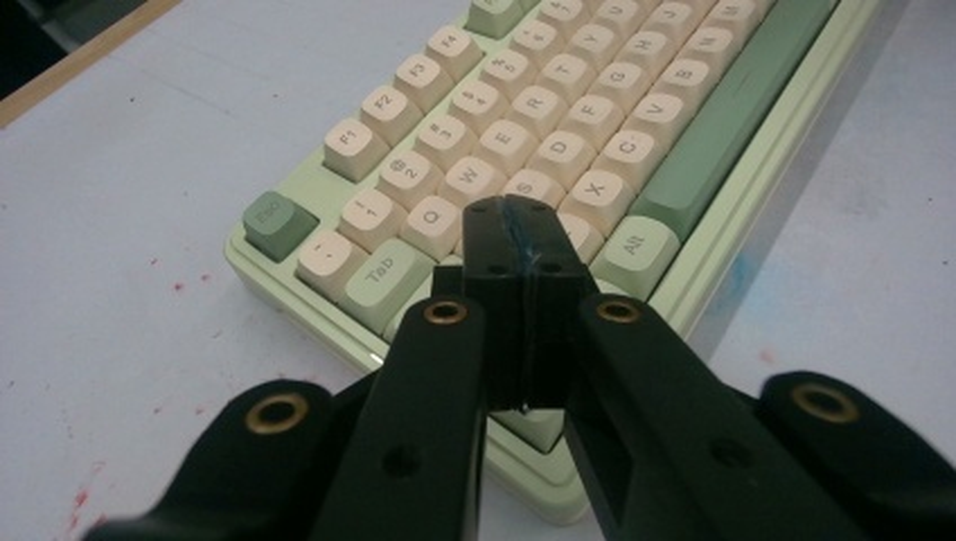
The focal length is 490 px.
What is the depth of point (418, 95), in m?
0.178
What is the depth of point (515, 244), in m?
0.094
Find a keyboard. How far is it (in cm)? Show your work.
Position in the image: (625, 109)
Opposite edges: (248, 205), (799, 142)
Apparent span = sqrt((799 - 248)**2 + (205 - 142)**2) = 555 px
True span ~ 17.7 cm
Depth = focal length * true span / apparent span = 490 * 17.7 / 555 = 15.6 cm
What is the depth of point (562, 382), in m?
0.088
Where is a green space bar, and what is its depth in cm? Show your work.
Position in the image: (686, 183)
Opposite edges: (711, 95), (757, 125)
Apparent span = sqrt((757 - 711)**2 + (125 - 95)**2) = 55 px
True span ~ 1.7 cm
Depth = focal length * true span / apparent span = 490 * 1.7 / 55 = 15.1 cm
